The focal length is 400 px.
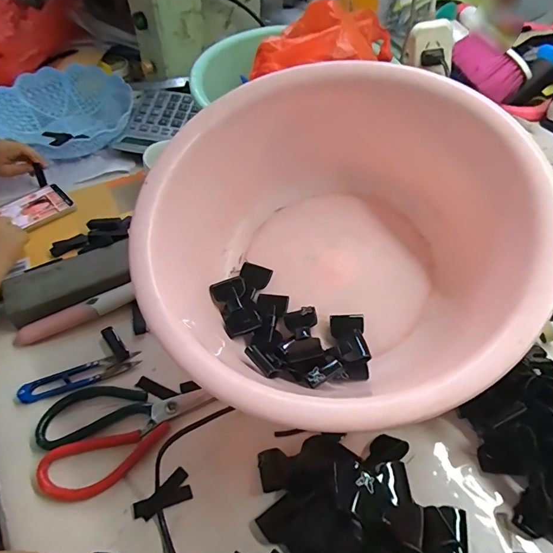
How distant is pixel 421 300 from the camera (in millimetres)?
418

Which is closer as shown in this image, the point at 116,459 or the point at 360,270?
the point at 116,459

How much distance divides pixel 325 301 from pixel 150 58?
63.5cm

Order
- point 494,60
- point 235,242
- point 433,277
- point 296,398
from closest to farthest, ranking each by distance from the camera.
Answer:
point 296,398
point 433,277
point 235,242
point 494,60

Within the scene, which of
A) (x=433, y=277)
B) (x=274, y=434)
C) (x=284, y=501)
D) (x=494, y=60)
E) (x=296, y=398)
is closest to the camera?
(x=296, y=398)

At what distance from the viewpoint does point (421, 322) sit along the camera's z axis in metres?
0.405

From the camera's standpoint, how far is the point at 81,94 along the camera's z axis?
77.2 cm

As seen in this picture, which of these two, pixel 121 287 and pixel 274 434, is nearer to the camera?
pixel 274 434

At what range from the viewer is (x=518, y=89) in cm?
58.2

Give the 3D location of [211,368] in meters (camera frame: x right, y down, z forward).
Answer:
(-0.048, 0.067, 0.293)

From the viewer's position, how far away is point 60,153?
65.9cm

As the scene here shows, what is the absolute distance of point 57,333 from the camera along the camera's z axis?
458 millimetres

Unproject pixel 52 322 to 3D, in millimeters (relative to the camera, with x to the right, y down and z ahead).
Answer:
(-256, 53, 458)

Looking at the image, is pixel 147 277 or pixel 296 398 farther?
pixel 147 277

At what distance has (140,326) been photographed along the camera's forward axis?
1.509 ft

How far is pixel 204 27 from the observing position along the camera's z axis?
803 mm

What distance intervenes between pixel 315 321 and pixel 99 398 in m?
0.232

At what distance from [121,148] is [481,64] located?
606 millimetres

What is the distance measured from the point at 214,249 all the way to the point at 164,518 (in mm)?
261

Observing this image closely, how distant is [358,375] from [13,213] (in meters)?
0.536

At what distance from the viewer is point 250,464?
36.5 centimetres

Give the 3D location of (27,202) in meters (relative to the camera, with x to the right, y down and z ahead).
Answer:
(-0.373, -0.111, 0.600)

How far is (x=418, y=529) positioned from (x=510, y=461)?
119 mm
